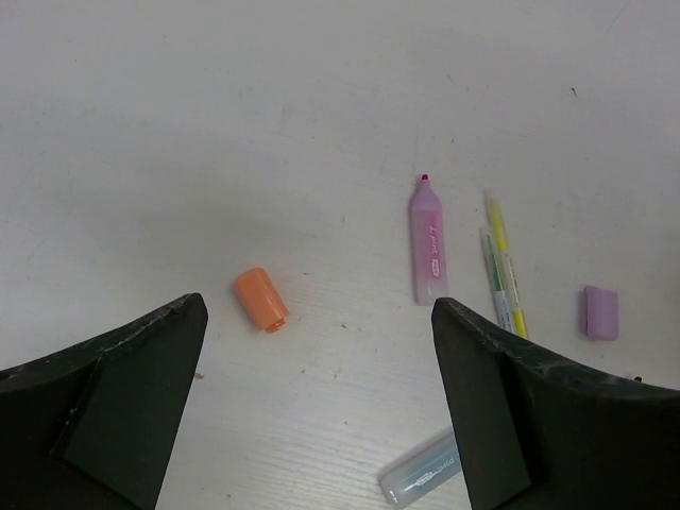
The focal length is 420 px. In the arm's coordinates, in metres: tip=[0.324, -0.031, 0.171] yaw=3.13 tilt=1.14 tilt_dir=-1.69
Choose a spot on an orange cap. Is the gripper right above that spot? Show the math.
Orange cap: at (262, 303)
Going straight down, the gripper lands at: (278, 334)
Gap right in the image ≈ -0.012 m
Gap up in the image ≈ 0.020 m
Image right, in the arm's axes = (cos(yaw), sin(yaw)) = (cos(3.13), sin(3.13)) = (-1.000, 0.012)
Image up, in the arm's axes = (-sin(yaw), cos(yaw)) = (-0.012, -1.000)
Move = gap right × image right + gap up × image up = -0.012 × (-1.000, 0.012) + 0.020 × (-0.012, -1.000) = (0.012, -0.020) m
Target = tip + move = (0.324, -0.031) + (0.012, -0.020) = (0.336, -0.051) m
Length of the move = √(0.012² + (-0.020)²) = 0.023 m
Lined up (within 0.02 m)? 0.023 ≥ 0.02, so no
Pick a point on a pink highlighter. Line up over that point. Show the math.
Pink highlighter: at (430, 282)
Going straight down, the gripper lands at: (278, 334)
Gap right in the image ≈ 0.111 m
Gap up in the image ≈ 0.039 m
Image right, in the arm's axes = (cos(yaw), sin(yaw)) = (cos(3.13), sin(3.13)) = (-1.000, 0.012)
Image up, in the arm's axes = (-sin(yaw), cos(yaw)) = (-0.012, -1.000)
Move = gap right × image right + gap up × image up = 0.111 × (-1.000, 0.012) + 0.039 × (-0.012, -1.000) = (-0.111, -0.038) m
Target = tip + move = (0.324, -0.031) + (-0.111, -0.038) = (0.213, -0.069) m
Length of the move = √((-0.111)² + (-0.038)²) = 0.117 m
Already lined up (within 0.02 m)? 0.117 ≥ 0.02, so no
